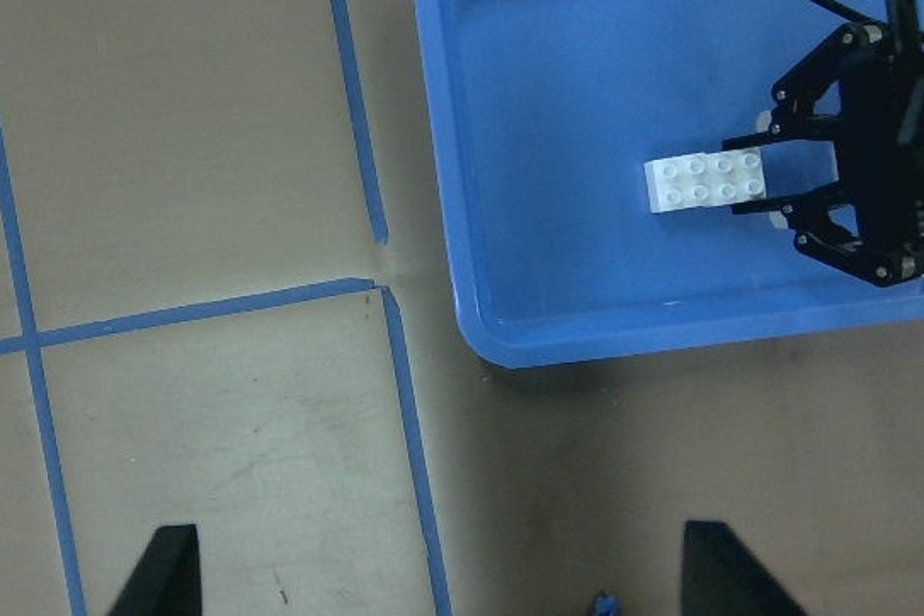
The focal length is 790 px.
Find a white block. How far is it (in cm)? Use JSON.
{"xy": [722, 177], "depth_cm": 47.9}
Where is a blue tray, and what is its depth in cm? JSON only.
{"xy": [601, 41], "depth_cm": 50.1}
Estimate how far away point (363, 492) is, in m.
0.515
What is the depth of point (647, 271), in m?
0.502
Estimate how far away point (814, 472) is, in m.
0.498
